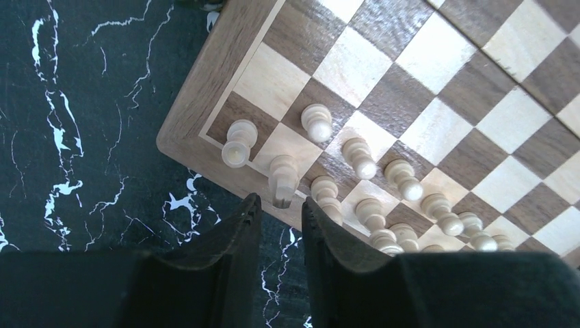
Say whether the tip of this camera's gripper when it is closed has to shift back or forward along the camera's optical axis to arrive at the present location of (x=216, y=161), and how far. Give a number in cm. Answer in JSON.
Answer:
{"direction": "forward", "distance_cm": 2.6}

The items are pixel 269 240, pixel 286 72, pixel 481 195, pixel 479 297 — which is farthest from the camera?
pixel 269 240

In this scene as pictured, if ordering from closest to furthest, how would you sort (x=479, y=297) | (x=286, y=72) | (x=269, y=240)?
(x=479, y=297), (x=286, y=72), (x=269, y=240)

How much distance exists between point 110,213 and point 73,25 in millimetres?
129

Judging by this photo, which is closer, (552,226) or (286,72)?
(286,72)

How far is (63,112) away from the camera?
0.617ft

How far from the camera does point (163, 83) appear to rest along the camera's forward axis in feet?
0.591

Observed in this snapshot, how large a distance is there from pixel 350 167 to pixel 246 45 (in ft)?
0.292

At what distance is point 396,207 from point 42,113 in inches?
9.27

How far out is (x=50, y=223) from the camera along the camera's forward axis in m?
0.225

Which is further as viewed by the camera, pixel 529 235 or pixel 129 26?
pixel 529 235

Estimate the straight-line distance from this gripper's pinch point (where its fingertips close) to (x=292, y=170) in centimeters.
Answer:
2.4

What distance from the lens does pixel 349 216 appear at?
0.191 metres

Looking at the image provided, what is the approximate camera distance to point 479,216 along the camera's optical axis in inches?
7.48

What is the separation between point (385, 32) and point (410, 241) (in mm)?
121

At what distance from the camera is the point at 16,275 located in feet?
0.103

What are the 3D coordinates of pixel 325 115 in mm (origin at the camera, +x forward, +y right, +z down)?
(150, 21, -26)

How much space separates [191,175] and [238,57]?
9.4cm

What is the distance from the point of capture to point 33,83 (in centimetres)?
18.0

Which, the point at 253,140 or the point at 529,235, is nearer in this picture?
the point at 253,140

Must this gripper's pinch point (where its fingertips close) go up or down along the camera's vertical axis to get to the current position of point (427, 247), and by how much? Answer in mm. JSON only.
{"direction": "down", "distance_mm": 37}

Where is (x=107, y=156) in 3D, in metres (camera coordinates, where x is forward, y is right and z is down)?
(0.201, -0.122, -0.007)

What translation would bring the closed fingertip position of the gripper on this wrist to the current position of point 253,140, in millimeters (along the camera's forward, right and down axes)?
(11, -15, -32)

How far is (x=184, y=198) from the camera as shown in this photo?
215 millimetres

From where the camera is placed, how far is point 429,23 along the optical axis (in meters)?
0.142

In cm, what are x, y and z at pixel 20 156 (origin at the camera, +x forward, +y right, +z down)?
(20.1, -18.2, -0.7)

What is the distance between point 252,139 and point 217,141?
0.076 feet
